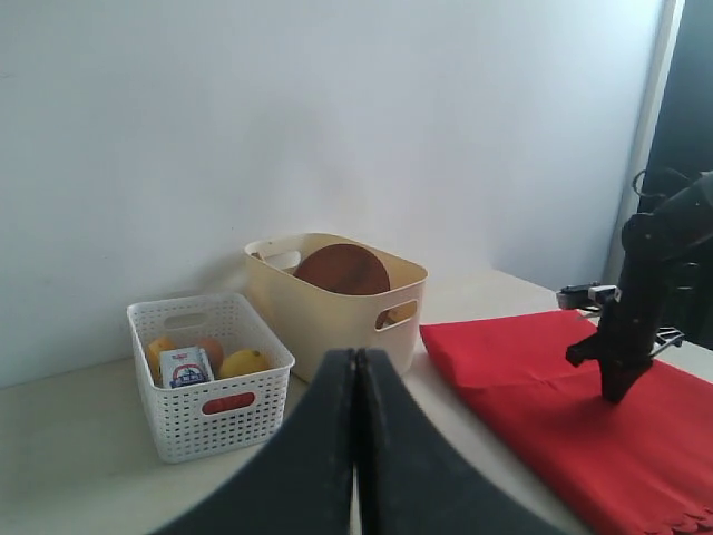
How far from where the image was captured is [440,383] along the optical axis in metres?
0.730

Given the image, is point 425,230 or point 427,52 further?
point 425,230

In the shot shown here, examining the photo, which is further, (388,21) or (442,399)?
(388,21)

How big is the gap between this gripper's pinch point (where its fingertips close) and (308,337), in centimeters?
57.3

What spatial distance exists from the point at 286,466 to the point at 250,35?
718 mm

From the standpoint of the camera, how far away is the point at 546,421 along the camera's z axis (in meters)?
0.640

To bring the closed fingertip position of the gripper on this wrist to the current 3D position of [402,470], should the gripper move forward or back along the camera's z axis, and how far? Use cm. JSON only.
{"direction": "back", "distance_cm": 4.8}

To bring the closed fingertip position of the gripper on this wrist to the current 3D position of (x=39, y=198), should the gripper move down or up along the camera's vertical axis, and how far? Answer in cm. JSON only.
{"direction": "up", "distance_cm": 8.1}

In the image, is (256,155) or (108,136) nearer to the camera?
(108,136)

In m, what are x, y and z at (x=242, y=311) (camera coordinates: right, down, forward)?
(-0.149, 0.092, 0.731)

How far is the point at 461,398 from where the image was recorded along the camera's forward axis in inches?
27.47

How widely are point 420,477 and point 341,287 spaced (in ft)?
2.140

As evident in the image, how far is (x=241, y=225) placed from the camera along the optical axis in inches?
30.98

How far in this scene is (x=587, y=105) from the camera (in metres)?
1.243

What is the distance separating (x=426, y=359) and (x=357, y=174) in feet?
1.028

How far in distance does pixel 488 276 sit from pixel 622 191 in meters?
0.569

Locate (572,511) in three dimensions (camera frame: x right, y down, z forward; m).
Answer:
(0.206, 0.254, 0.524)

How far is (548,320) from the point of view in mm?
926

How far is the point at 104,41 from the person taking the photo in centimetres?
61.4

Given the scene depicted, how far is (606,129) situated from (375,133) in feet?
2.376

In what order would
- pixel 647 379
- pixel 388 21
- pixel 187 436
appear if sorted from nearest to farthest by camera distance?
pixel 187 436, pixel 647 379, pixel 388 21

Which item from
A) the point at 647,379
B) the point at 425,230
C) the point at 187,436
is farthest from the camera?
the point at 425,230

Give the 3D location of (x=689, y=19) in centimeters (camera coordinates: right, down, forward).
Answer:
(81.2, -54.2, 134.3)

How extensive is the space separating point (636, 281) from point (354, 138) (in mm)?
456

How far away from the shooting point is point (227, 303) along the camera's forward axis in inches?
29.76

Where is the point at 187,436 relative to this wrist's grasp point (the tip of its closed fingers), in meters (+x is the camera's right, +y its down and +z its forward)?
(-0.167, 0.161, 0.430)

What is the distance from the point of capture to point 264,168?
30.85 inches
